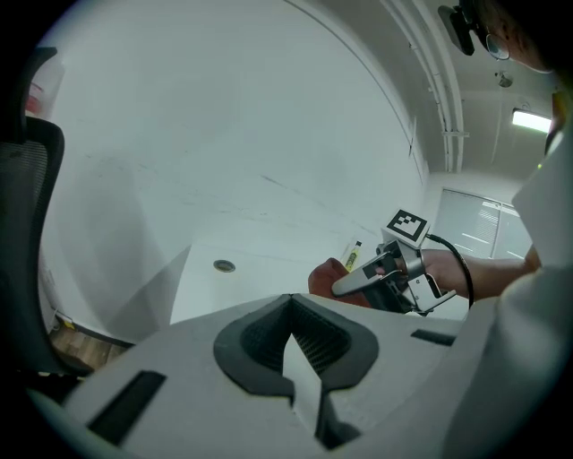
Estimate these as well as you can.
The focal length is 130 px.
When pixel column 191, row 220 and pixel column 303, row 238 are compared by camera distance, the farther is pixel column 303, row 238.
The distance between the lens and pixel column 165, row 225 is 37cm.
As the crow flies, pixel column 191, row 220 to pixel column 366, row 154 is 98cm.
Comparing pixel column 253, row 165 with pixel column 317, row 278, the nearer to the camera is pixel column 317, row 278.
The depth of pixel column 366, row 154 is 71cm.
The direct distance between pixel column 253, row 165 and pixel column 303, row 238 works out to 40cm.
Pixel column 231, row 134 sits 38cm from the camera.
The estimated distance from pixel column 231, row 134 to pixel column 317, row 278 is 50cm.
